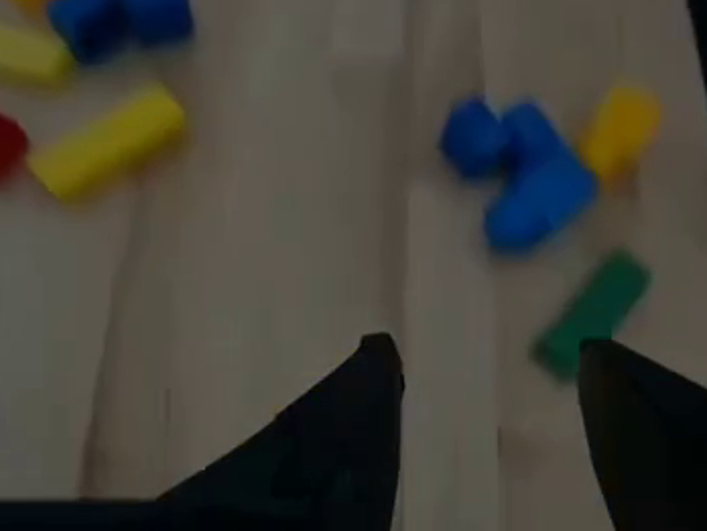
Operator: Which direction, right or left from the camera's perspective, does the yellow block at x=100, y=151 travel if someone pushes it directly toward the smaller blue block at x=476, y=137?
Robot: right
Operator: Suppose the image is mirrored so that its top and bottom trade places. Is the yellow block at x=100, y=151 then on the right or left side?
Robot: left
Operator: A puck slides from the smaller blue block at x=476, y=137 horizontally toward the left border of the image. Will it go over the image's central vertical line?
Robot: yes
